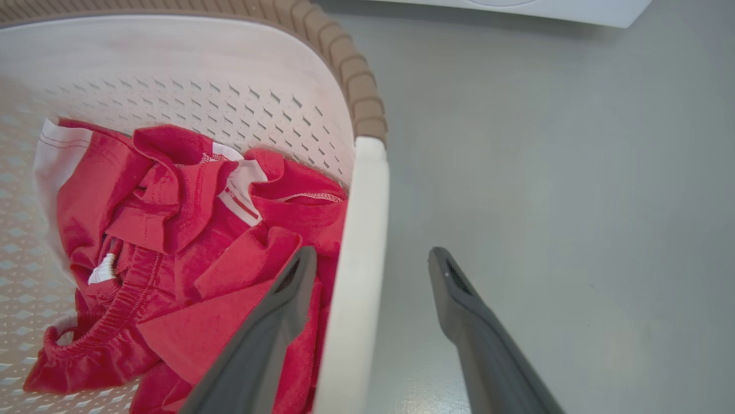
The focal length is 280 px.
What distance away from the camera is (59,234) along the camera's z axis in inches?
7.26

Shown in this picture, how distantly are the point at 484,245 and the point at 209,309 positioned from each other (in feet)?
0.56

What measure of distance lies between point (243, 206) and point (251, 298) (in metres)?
0.07

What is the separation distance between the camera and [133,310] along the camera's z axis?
175 mm

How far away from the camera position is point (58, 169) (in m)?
0.18

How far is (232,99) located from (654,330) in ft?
0.88

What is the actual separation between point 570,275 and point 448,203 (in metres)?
0.08

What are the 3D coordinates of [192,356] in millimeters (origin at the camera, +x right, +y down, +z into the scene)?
(-96, 71, 154)

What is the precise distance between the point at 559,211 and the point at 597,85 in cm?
9.2

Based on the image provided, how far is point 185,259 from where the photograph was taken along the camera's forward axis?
0.18m

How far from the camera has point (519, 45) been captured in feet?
0.65

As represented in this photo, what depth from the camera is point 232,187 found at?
19.6cm

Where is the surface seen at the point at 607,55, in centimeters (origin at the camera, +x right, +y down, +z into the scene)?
(16.7, -11.9, 18.7)

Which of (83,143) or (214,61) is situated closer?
(214,61)

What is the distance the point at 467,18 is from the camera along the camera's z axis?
21.1 centimetres

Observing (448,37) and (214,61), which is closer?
(214,61)

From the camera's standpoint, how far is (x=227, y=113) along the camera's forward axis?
0.16 meters

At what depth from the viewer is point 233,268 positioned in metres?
0.17

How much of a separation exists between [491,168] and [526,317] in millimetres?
96

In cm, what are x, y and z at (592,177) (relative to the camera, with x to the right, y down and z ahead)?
(14.1, -3.1, 17.2)
